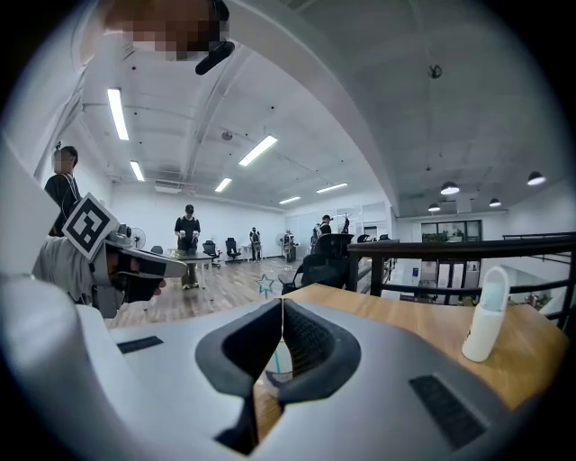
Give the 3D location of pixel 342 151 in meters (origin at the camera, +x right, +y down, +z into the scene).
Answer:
(1.743, -2.454, 3.628)

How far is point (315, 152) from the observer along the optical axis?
373.1cm

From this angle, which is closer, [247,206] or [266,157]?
[266,157]

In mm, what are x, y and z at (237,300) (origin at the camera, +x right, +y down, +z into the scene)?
(-824, 1169, 2085)

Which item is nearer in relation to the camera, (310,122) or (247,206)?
(310,122)

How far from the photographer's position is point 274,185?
577.8 centimetres

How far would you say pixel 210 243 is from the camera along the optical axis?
4611 mm

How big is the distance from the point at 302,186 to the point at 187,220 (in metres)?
4.835

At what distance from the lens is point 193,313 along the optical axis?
4.874 ft

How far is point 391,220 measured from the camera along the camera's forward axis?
14.076 ft

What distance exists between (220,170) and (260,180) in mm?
1623

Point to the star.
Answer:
[265,284]

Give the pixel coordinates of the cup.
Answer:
[274, 360]

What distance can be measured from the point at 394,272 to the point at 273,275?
3.306 m

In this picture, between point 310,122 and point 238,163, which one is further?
point 238,163

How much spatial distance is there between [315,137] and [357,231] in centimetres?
356.6

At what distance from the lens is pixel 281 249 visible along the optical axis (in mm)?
6449

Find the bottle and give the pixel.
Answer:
(487, 315)

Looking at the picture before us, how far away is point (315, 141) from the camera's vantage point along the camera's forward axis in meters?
3.258

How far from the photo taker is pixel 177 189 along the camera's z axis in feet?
13.066
